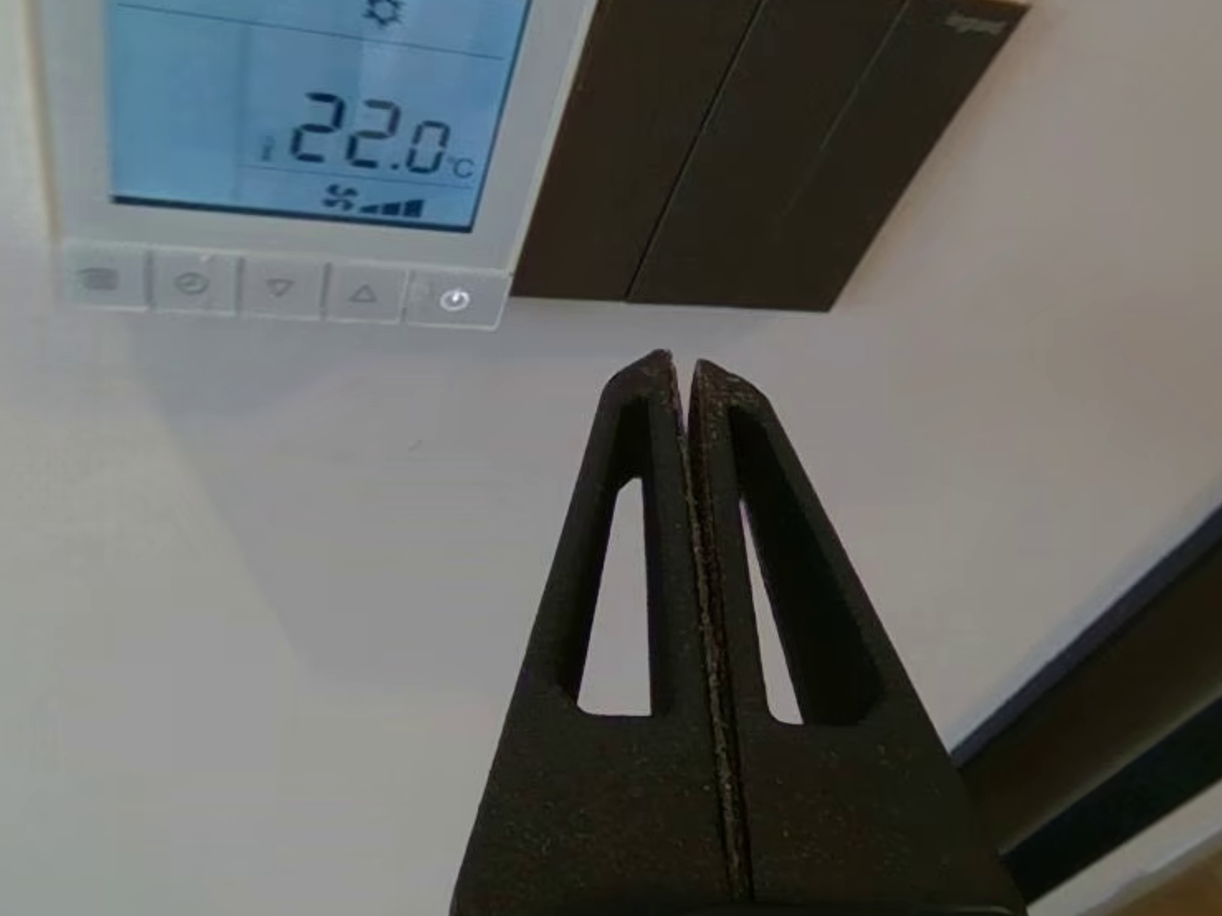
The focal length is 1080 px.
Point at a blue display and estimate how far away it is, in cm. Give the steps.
Pixel: (310, 71)
Edges: (107, 62), (497, 128)
Size in pixels = √((497 - 107)² + (128 - 62)²) = 396 px
True size ≈ 6.2 cm
Depth = focal length × true size / size in pixels = 1080 × 6.2 / 396 = 16.9 cm
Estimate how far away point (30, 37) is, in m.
0.155
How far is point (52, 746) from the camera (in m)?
0.344
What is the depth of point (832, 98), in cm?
20.8
